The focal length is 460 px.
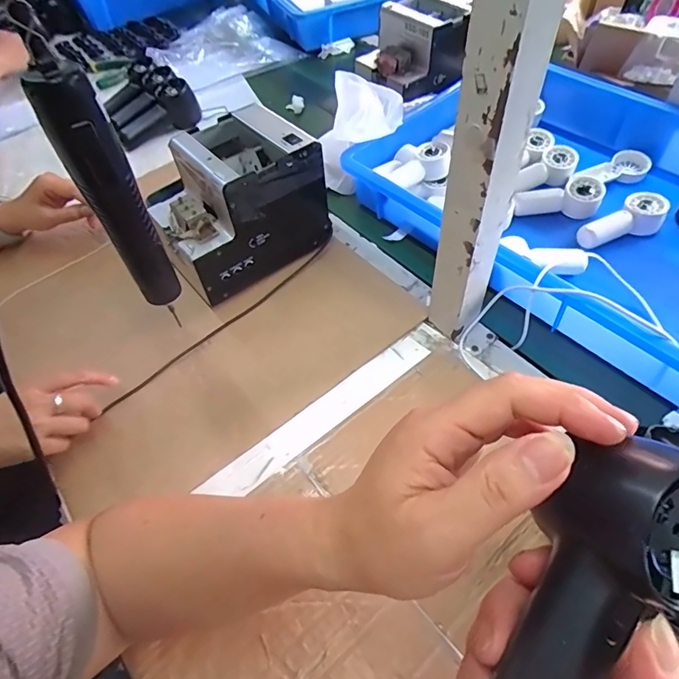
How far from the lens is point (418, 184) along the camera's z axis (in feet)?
2.06

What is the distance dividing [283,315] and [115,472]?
245 mm

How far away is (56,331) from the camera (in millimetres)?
640

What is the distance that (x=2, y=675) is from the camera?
230mm

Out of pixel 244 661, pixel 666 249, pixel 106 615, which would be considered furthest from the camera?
pixel 666 249

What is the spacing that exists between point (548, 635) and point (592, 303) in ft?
1.13

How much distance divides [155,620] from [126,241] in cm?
27.8

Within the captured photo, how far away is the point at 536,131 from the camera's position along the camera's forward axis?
0.67 meters

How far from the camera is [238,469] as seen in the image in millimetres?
439

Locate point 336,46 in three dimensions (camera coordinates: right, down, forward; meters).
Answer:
(-0.007, -0.637, 1.006)

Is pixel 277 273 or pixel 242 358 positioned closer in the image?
pixel 242 358

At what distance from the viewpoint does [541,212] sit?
619mm

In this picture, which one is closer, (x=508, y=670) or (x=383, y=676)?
(x=508, y=670)

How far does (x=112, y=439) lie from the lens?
468 millimetres

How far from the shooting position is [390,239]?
621 mm

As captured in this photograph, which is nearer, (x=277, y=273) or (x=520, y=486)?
(x=520, y=486)

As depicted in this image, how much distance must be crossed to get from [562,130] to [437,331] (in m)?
0.45

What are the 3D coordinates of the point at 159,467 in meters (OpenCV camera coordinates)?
(-0.183, 0.130, 0.470)

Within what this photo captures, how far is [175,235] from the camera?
527mm

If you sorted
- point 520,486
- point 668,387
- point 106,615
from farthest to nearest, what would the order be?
point 668,387, point 106,615, point 520,486

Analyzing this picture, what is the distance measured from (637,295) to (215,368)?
1.570ft

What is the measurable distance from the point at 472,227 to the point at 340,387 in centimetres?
20.4

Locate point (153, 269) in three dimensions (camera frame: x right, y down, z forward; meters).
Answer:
(-0.155, -0.059, 0.386)
